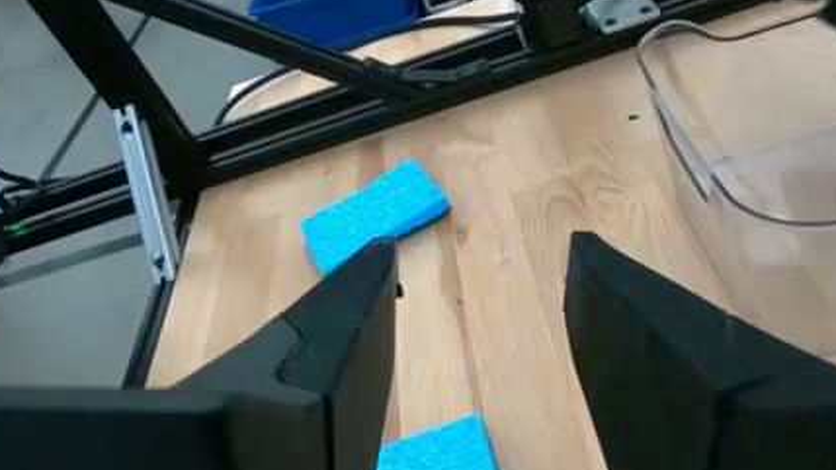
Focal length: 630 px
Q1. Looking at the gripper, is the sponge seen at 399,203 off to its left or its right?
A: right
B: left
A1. B

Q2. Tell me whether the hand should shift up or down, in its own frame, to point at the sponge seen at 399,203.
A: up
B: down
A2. B

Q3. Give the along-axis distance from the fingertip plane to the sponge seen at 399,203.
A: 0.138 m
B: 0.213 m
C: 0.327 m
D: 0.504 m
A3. C

